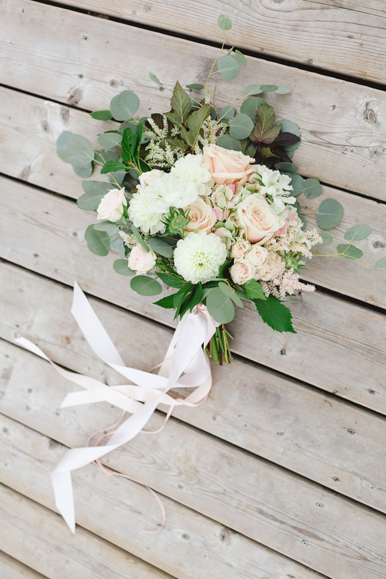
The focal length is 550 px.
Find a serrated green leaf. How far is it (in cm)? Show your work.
Location: (275, 314)
Opposite edges: (257, 299), (295, 333)
Size in the image = sqrt((295 - 257)^2 + (333 - 299)^2) = 51 px
Real size: about 8.1 cm
Distance = focal length * real size / size in the image = 550 * 8.1 / 51 = 87.4 cm
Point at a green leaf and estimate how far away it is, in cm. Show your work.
Location: (180, 104)
Opposite edges: (177, 80), (182, 124)
Size in the image = sqrt((182 - 177)^2 + (124 - 80)^2) = 44 px
Real size: about 7.5 cm
Distance = focal length * real size / size in the image = 550 * 7.5 / 44 = 93.8 cm
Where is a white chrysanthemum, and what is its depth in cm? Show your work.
Location: (199, 256)
Opposite edges: (179, 274), (220, 239)
Size in the image = sqrt((220 - 179)^2 + (274 - 239)^2) = 54 px
Real size: about 7.7 cm
Distance = focal length * real size / size in the image = 550 * 7.7 / 54 = 78.4 cm
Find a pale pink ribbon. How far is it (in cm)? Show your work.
Location: (129, 396)
Opposite edges: (51, 481), (204, 305)
Size in the image = sqrt((204 - 51)^2 + (481 - 305)^2) = 233 px
Real size: about 47.4 cm
Distance = focal length * real size / size in the image = 550 * 47.4 / 233 = 111.9 cm
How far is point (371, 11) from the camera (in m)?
0.986
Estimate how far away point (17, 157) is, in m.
1.180
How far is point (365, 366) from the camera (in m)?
1.035
